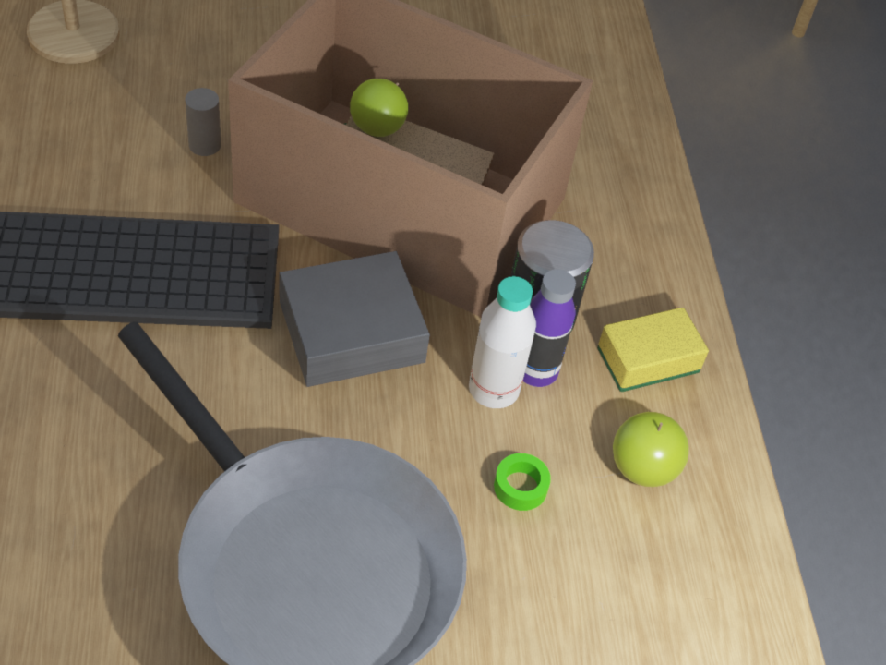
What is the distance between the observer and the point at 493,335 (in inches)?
46.16

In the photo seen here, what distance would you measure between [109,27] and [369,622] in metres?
0.802

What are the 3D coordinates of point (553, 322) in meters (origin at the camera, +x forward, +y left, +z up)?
(1.197, -0.101, 0.009)

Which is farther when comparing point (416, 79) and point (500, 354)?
point (416, 79)

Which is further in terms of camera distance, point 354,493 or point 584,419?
point 584,419

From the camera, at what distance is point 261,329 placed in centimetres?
128.4

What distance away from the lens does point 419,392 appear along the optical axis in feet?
4.119

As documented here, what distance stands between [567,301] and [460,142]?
0.292 meters

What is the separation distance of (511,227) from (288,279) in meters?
0.223

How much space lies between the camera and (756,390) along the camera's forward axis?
2.245 m

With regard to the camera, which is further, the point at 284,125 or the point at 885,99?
the point at 885,99

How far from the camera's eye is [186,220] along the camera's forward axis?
1346mm

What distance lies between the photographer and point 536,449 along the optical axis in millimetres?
1228

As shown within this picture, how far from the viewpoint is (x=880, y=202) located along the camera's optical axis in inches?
100.86

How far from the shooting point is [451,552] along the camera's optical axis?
1114 millimetres

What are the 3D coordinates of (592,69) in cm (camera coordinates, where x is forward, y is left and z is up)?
(157.4, -18.0, 31.8)

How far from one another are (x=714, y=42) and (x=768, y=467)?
1.777 meters

